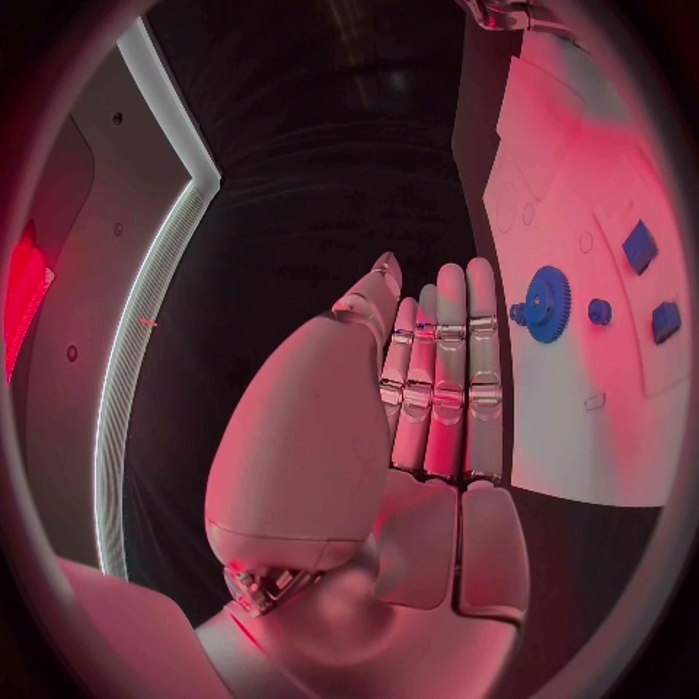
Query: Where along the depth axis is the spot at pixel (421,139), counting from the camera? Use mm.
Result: 930
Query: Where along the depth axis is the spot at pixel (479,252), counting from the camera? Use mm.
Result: 321
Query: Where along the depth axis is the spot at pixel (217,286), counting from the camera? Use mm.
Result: 940
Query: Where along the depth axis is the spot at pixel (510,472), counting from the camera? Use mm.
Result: 182
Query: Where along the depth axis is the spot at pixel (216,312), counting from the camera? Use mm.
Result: 891
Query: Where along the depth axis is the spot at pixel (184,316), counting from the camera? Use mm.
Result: 943
